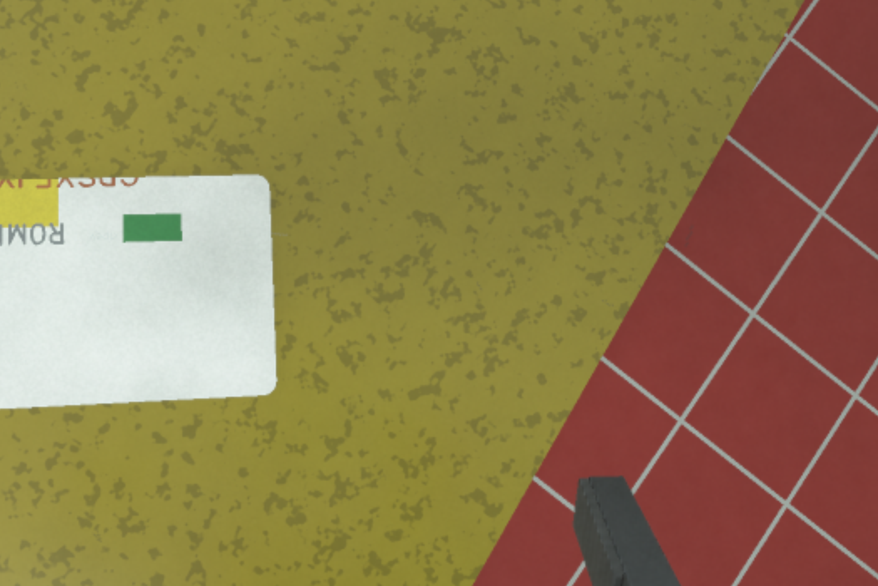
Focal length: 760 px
Operator: In the image from the wrist camera, what shift lines the gripper up on the card at (x=84, y=292)?
Robot: 0.053 meters to the left, 0.003 meters up.
Operator: Where does the spot at pixel (x=241, y=493) sit, left or right, with respect to the gripper?
Robot: Left.
Operator: Find: distance between gripper tips and the spot at pixel (x=278, y=295).
Robot: 0.073 meters.
Operator: how far in front of the tool tip is the card at (x=84, y=292), along the approach
Robot: 0.068 meters.
Operator: how far forward must the claw go to be level with the spot at pixel (x=241, y=493)
Robot: 0.046 meters.
